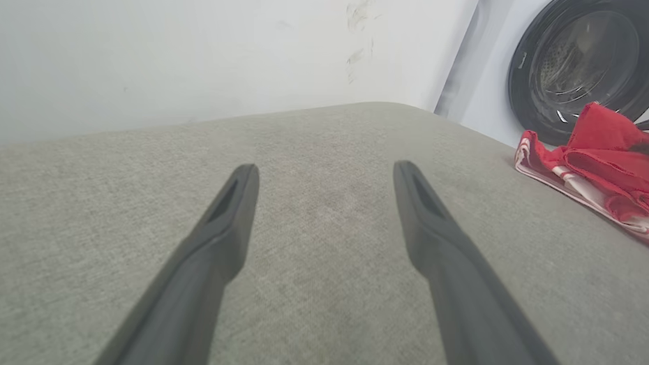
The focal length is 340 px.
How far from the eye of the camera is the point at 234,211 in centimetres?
8.6

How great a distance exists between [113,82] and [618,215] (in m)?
0.57

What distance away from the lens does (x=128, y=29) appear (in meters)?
0.40

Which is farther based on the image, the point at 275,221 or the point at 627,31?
the point at 627,31

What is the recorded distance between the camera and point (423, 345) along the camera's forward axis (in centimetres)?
15.5

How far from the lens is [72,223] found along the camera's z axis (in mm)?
173

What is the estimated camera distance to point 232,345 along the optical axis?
137 millimetres

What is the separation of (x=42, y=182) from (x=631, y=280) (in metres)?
0.40

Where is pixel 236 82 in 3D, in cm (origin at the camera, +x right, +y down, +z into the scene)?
(-13.9, -16.0, 53.8)

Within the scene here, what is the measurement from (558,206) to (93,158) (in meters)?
0.39

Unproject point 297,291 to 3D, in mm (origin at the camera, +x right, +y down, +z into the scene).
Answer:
(-12, 50, 165)

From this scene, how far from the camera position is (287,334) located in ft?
0.48

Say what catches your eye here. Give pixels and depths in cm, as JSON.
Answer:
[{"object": "pale wall", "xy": [141, 12], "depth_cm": 39.7}]

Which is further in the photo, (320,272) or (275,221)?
(275,221)

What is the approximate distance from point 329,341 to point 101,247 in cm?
11.1

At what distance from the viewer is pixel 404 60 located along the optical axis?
2.758 ft

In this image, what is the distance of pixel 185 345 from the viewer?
0.206 ft

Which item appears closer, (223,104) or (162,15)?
(162,15)
